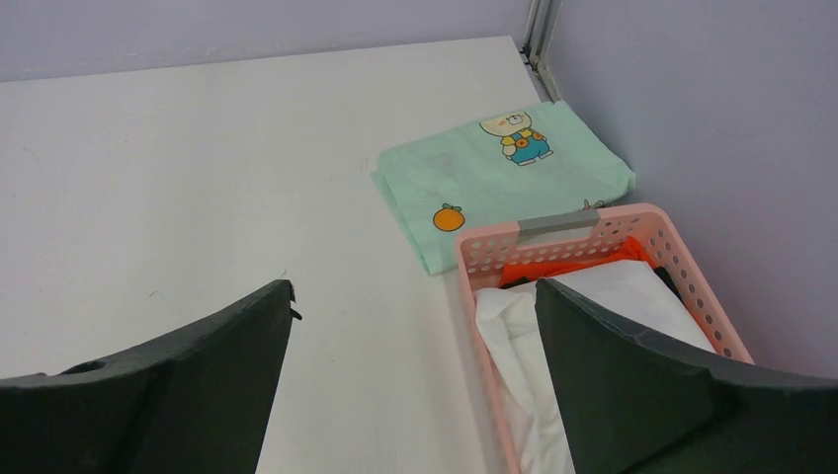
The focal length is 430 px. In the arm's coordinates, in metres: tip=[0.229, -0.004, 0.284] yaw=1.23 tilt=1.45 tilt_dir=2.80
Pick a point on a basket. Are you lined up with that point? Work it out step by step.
Basket: pixel (490, 249)
Going straight down, the gripper lands at: (416, 421)
Offset right in the picture ≈ 0.072 m
Offset up in the picture ≈ 0.145 m
Picture right, in the arm's axes = (cos(yaw), sin(yaw)) = (cos(1.23), sin(1.23)) = (0.334, 0.942)
Picture up, in the arm's axes = (-sin(yaw), cos(yaw)) = (-0.942, 0.334)
Move = offset right * picture right + offset up * picture up = 0.072 * (0.334, 0.942) + 0.145 * (-0.942, 0.334) = (-0.113, 0.116) m
Target = tip + move = (0.229, -0.004) + (-0.113, 0.116) = (0.116, 0.112) m
Length of the move = sqrt((-0.113)^2 + 0.116^2) = 0.162 m
Lined up (within 0.02 m)? 0.162 >= 0.02, so no
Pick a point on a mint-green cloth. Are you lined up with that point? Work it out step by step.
Mint-green cloth: pixel (446, 172)
Going straight down, the gripper lands at: (416, 421)
Offset right in the picture ≈ 0.037 m
Offset up in the picture ≈ 0.287 m
Picture right, in the arm's axes = (cos(yaw), sin(yaw)) = (cos(1.23), sin(1.23)) = (0.334, 0.942)
Picture up, in the arm's axes = (-sin(yaw), cos(yaw)) = (-0.942, 0.334)
Move = offset right * picture right + offset up * picture up = 0.037 * (0.334, 0.942) + 0.287 * (-0.942, 0.334) = (-0.258, 0.131) m
Target = tip + move = (0.229, -0.004) + (-0.258, 0.131) = (-0.029, 0.127) m
Length of the move = sqrt((-0.258)^2 + 0.131^2) = 0.289 m
Lined up (within 0.02 m)? 0.289 >= 0.02, so no
